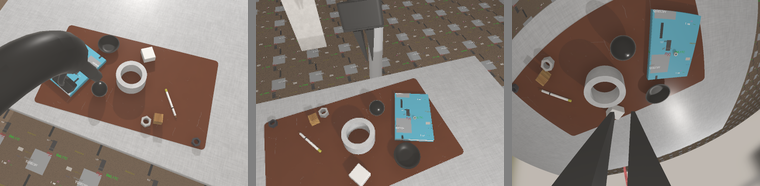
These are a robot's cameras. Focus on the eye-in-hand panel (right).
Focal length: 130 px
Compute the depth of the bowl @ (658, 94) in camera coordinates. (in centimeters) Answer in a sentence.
The bowl @ (658, 94) is at a depth of 41.4 centimeters.
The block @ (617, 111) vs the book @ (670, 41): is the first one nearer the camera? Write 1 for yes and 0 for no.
0
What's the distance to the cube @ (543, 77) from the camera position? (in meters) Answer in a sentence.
The camera is separated from the cube @ (543, 77) by 0.257 meters.
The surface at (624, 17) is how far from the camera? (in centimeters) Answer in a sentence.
The surface at (624, 17) has a depth from the camera of 23.7 centimeters.
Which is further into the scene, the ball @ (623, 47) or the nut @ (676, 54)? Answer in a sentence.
Depth comparison of the ball @ (623, 47) and the nut @ (676, 54): the farther is the nut.
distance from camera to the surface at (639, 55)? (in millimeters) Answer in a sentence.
Measured from the camera, the surface at (639, 55) is 310 millimeters away.
